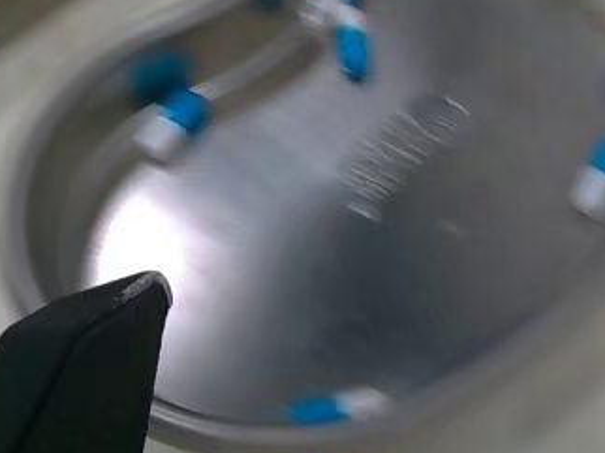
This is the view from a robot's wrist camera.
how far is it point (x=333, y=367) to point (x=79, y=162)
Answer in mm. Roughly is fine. A string stretched from point (x=333, y=367) to point (x=79, y=162) would measure 74 mm.
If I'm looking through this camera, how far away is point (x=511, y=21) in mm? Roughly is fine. Point (x=511, y=21) appears at a camera distance of 199 mm.
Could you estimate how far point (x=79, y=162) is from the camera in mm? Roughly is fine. The camera is separated from point (x=79, y=162) by 174 mm.
